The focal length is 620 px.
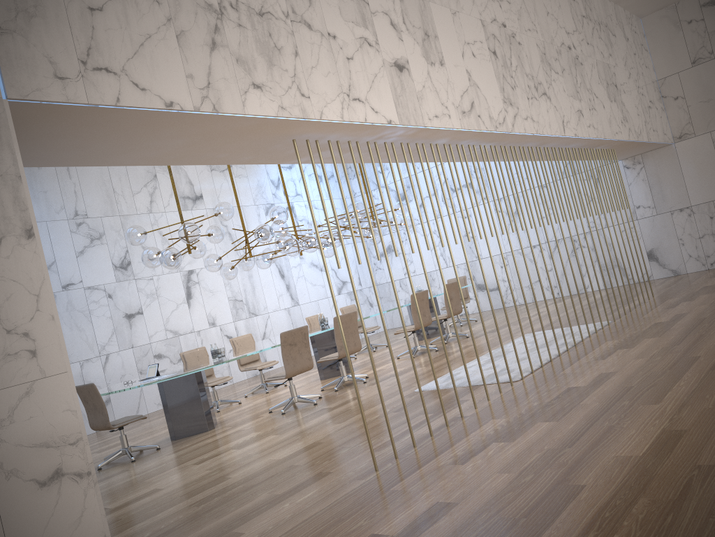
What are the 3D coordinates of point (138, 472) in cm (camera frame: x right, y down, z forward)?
(-228, 212, 644)

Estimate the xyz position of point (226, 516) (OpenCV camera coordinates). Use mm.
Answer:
(-898, 1697, 4246)

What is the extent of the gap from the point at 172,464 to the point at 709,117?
10.9 m

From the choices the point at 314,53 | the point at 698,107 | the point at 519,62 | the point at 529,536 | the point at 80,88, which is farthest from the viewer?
the point at 698,107

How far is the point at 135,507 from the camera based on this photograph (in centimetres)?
507

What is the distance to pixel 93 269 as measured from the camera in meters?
11.2

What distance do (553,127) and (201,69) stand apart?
5.10 m

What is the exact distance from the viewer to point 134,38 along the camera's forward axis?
333 cm

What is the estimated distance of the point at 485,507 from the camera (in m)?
3.29

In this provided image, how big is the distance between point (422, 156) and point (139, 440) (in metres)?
5.49

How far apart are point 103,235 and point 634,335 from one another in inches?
359

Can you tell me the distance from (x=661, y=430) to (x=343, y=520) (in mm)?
2001

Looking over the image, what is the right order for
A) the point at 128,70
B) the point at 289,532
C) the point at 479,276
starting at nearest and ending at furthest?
the point at 128,70
the point at 289,532
the point at 479,276

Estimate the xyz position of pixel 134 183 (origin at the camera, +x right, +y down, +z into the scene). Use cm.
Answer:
(-439, -167, 1218)

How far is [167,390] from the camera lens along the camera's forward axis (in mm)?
7846

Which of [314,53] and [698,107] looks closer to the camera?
[314,53]

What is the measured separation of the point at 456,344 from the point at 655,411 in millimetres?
6068

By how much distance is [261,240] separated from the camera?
8.82 meters

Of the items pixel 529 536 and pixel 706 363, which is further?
pixel 706 363

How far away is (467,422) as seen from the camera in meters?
5.10

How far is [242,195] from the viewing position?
14.2m

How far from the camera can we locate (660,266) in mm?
12333

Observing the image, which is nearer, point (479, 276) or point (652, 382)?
point (652, 382)
